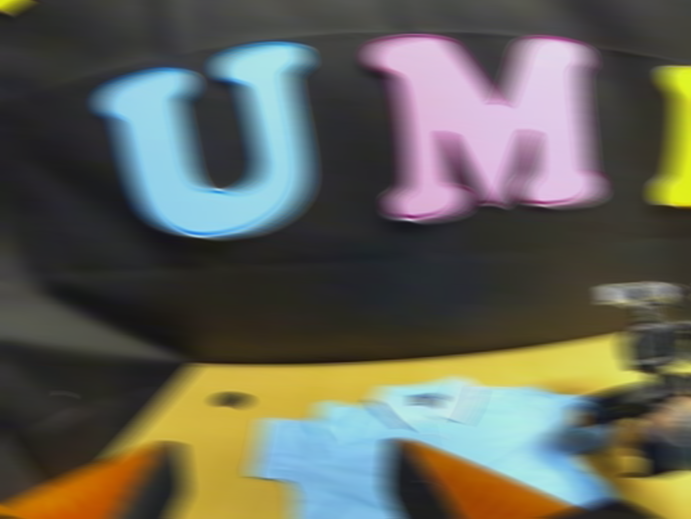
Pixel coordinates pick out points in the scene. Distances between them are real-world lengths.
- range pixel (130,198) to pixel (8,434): 0.626 m
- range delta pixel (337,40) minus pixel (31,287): -0.124 m
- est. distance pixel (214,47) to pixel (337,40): 0.181 m
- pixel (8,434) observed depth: 0.557 m
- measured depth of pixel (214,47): 0.508 m
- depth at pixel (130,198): 0.588 m
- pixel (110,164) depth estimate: 0.564 m
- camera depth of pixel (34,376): 0.621 m
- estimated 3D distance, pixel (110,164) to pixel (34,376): 0.515 m
